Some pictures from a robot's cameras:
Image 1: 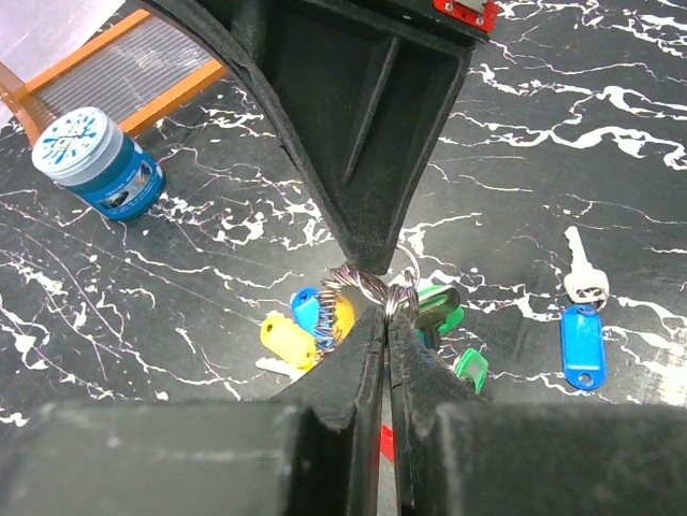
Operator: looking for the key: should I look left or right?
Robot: Right.
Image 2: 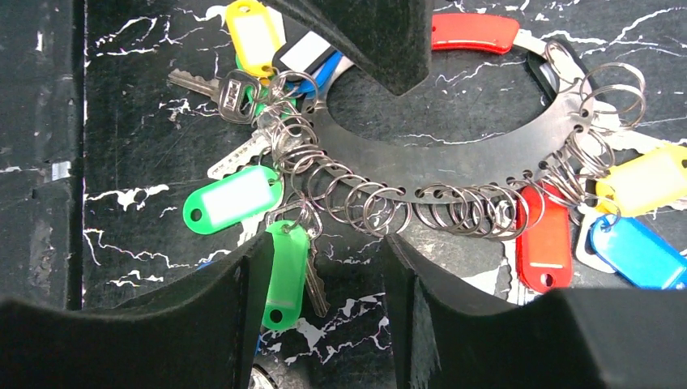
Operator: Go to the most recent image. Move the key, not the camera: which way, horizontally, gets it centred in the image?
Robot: Right.
